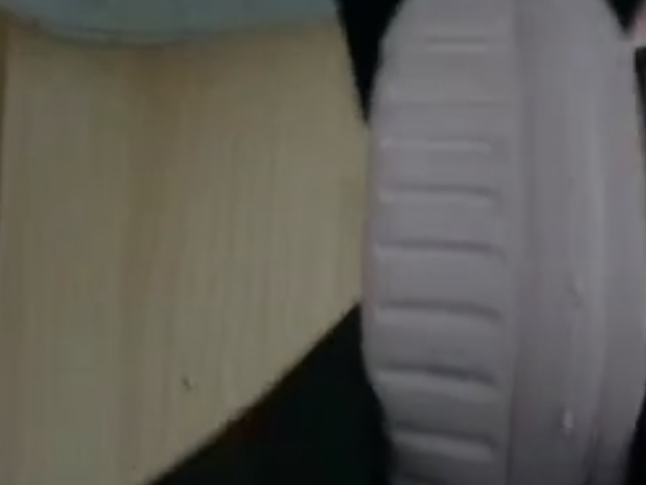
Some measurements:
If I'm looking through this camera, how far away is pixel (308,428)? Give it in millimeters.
approximately 71 millimeters
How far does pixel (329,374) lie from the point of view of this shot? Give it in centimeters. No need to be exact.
approximately 8 centimeters
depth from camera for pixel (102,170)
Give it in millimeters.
approximately 306 millimeters
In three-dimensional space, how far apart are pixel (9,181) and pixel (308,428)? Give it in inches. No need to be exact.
approximately 10 inches
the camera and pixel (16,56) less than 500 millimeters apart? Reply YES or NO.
YES
